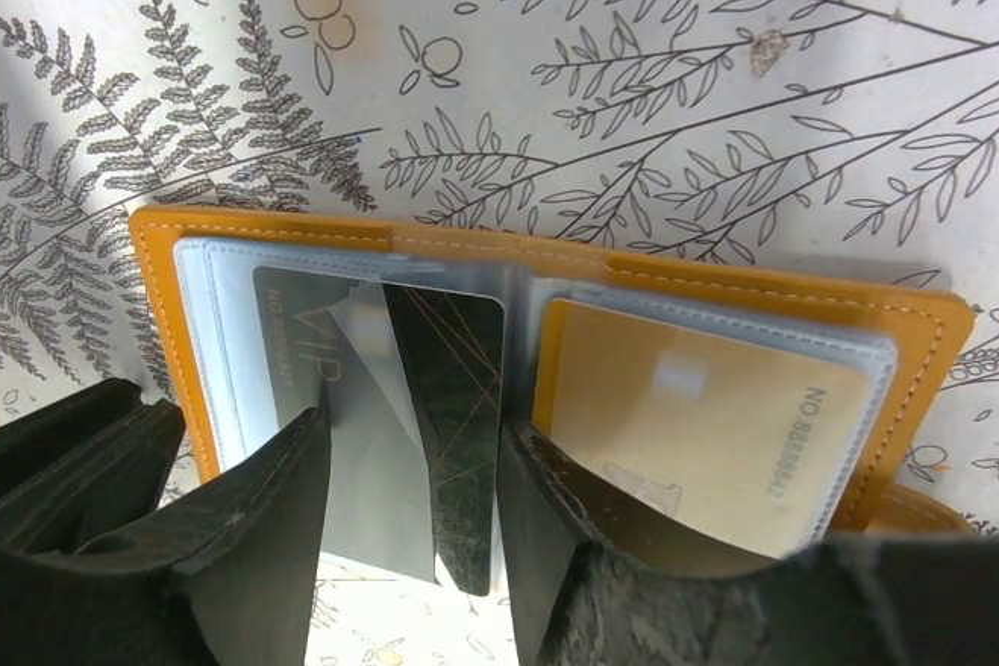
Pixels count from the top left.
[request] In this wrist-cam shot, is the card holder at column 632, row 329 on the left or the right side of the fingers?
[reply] Right.
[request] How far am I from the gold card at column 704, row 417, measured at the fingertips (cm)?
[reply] Around 6.2 cm.
